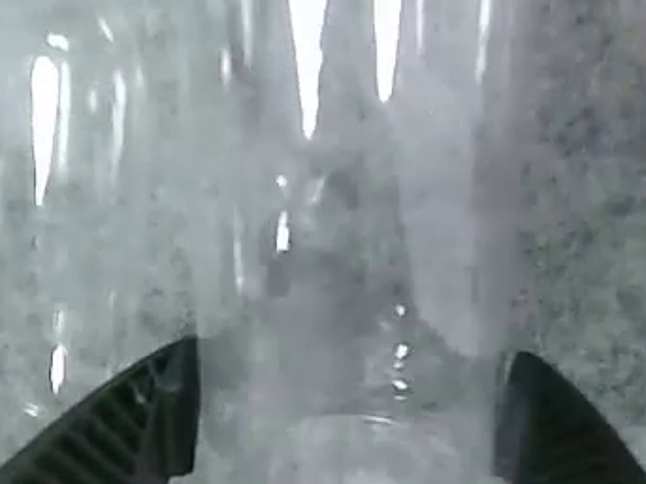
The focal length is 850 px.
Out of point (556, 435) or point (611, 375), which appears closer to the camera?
point (556, 435)

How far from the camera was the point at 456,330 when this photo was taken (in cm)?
13.3

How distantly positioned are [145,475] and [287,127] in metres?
0.052

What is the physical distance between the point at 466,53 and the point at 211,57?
3.7 cm

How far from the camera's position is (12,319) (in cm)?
13.9

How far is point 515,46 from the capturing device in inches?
5.02

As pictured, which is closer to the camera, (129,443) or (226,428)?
(129,443)

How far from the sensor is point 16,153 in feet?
0.429

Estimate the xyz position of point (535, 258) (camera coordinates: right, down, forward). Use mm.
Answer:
(34, 3, 138)

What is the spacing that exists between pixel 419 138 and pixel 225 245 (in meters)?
0.035

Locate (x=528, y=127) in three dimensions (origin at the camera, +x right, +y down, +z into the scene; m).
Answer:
(0.032, -0.018, 0.132)

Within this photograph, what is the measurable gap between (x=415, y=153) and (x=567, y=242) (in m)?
0.032

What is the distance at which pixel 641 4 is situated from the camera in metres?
0.127

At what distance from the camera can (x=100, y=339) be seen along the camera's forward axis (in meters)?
0.141

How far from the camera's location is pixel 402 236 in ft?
0.419

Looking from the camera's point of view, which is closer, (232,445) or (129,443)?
(129,443)

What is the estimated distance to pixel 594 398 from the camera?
14.8 cm

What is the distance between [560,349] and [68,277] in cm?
8.3

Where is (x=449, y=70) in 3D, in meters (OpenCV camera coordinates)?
(0.018, -0.025, 0.123)

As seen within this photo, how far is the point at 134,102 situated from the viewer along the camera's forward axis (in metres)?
0.129
